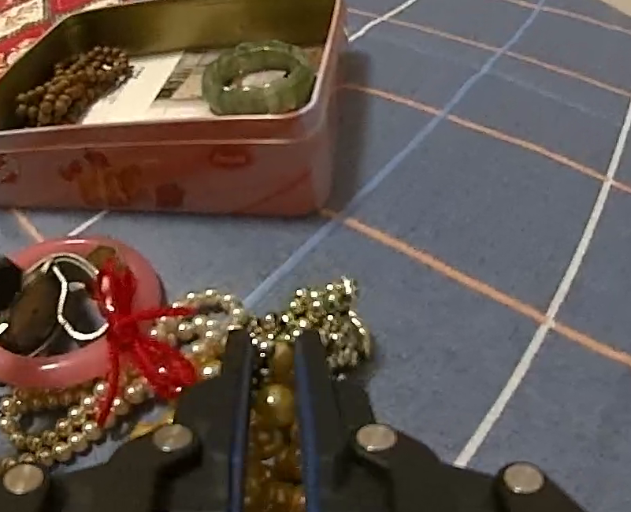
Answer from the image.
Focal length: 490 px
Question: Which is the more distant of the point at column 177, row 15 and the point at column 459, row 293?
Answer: point at column 177, row 15

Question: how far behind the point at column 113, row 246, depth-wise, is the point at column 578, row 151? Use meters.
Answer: 0.032

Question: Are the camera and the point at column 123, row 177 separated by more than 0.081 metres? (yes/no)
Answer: yes

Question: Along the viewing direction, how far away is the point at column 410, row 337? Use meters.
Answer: 0.160

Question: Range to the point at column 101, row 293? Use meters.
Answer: 0.148

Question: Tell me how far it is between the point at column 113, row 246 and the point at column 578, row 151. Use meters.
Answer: 0.219

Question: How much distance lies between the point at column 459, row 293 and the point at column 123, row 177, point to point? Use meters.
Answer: 0.146

